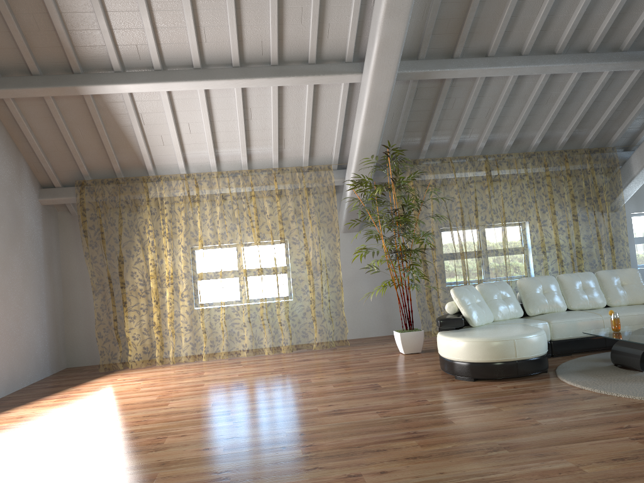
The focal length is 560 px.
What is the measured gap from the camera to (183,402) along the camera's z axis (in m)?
4.98

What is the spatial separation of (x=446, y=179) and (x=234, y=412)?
1011cm

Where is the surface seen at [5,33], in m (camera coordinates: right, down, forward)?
(-3.17, -2.08, 5.59)

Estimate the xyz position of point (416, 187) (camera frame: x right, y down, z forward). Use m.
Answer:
(2.28, -1.32, 13.53)

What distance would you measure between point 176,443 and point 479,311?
3215 mm

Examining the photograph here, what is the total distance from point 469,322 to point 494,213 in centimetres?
810

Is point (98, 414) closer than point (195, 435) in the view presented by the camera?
No

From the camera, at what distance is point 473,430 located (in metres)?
3.40

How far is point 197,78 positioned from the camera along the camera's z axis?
6.11 m

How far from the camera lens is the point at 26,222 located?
7.06m

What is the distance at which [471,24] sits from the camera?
615cm

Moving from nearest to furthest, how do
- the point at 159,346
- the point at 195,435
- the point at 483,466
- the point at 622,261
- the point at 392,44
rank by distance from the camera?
the point at 483,466 → the point at 195,435 → the point at 392,44 → the point at 622,261 → the point at 159,346

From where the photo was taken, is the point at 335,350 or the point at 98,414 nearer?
the point at 98,414

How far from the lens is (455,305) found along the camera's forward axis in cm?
560

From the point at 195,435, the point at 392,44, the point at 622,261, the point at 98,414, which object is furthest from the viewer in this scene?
the point at 622,261

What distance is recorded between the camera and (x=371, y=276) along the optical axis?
8.72 m

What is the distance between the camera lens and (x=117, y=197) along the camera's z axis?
1605 cm

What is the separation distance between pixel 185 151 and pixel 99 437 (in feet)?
14.2

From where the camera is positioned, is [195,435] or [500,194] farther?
[500,194]

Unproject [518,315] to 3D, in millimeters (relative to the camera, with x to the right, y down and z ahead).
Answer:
(2100, 790, 5959)

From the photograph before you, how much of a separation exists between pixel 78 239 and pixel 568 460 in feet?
24.3

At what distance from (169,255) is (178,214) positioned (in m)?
1.17

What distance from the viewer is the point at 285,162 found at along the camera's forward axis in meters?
7.94
